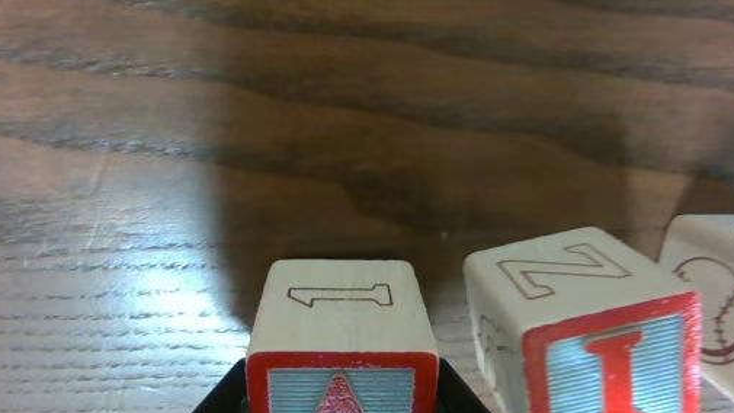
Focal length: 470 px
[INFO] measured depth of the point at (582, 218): 10.4 cm
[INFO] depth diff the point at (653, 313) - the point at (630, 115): -2.3 cm
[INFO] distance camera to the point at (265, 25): 8.6 cm
